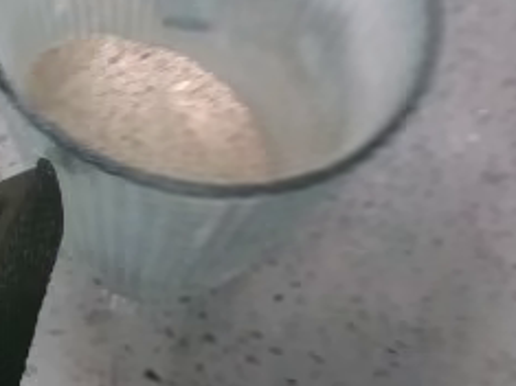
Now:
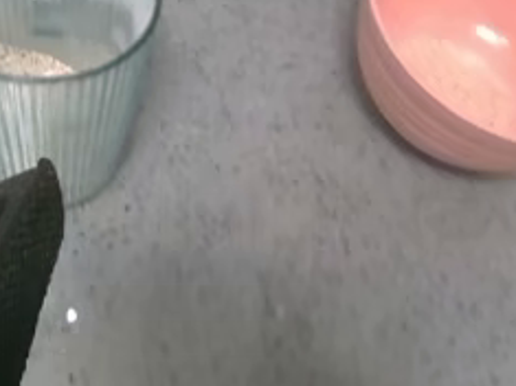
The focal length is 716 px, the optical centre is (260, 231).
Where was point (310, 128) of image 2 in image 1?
out of view
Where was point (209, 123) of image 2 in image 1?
[400, 167]
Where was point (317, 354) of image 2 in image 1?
out of view
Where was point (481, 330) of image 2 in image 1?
out of view
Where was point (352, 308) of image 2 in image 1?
out of view
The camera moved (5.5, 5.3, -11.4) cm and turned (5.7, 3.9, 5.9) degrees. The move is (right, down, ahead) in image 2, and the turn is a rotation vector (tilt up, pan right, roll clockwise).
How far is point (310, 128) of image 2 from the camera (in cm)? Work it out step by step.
Match in image 1: out of view, so can't triangulate
Depth ≈ 37.4 cm
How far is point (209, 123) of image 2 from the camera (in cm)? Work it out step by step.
Match in image 1: (400, 167)
Lens distortion: small
Without the rotation = (400, 167) rotated by (-5.7, -3.9, -5.9) degrees = (346, 227)
Parallax in x = 346 − 209 = 137 px
Pixels from centre = 346 − 260 = 86 px
Depth = (focal length × move right − pixels from centre × move ahead) / parallax = (716 × 5.5 − 86 × (-11.4)) / 137 = (3938 − (-980.4)) / 137 = 4918.4 / 137 = 35.9 cm
